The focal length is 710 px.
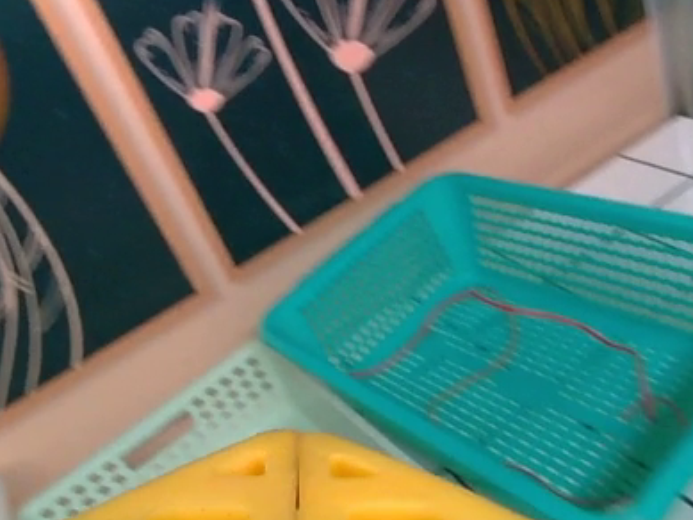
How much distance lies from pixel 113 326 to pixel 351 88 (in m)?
0.320

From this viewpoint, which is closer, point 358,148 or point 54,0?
point 54,0

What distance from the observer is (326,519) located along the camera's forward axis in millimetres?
71

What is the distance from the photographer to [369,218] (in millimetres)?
739

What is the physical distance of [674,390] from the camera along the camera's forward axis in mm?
548

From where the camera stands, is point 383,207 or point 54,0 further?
point 383,207

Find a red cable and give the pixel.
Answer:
(480, 298)

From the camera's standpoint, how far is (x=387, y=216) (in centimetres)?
68.0

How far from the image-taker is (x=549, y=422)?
0.562 meters

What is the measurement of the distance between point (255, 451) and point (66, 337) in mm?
599

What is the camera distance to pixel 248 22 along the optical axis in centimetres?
60.4

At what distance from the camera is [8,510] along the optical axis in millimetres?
544

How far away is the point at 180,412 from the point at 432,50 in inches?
16.59

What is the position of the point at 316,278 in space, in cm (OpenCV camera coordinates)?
(-2.8, 1.6, 64.0)

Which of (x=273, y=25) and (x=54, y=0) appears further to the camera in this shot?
(x=273, y=25)

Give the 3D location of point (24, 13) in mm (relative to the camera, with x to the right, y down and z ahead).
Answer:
(-252, -192, 518)

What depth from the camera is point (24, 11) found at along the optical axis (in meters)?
0.518

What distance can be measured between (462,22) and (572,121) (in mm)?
200
